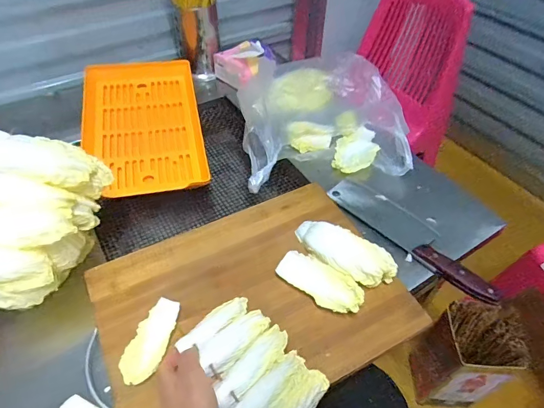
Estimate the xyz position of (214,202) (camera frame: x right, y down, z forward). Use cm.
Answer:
(-10.3, -0.3, 67.4)

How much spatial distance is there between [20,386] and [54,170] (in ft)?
0.88

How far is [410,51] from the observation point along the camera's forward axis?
3.328ft

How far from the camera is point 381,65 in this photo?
1124mm

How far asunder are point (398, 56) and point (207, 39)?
0.56 m

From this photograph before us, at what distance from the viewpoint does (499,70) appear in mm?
1191

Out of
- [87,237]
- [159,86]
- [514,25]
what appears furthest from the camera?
[514,25]

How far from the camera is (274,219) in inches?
22.57

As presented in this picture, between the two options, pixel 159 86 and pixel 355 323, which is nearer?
pixel 355 323

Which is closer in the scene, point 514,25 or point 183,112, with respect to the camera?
point 183,112

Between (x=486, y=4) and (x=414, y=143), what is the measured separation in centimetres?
49.5

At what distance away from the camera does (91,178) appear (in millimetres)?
489

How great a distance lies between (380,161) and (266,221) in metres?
0.25

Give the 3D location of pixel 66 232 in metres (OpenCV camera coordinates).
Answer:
(-0.246, 0.034, 0.446)

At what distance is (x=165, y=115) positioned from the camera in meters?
0.76

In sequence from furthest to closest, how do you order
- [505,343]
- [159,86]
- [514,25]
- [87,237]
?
[514,25] > [159,86] > [505,343] > [87,237]

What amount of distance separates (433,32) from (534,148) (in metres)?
0.63

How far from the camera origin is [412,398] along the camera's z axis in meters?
0.89

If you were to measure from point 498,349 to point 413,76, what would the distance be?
0.72 m

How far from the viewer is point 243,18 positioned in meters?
1.02

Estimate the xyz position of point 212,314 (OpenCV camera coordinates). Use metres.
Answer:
(-0.073, 0.136, 0.457)

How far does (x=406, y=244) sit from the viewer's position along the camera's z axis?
604mm
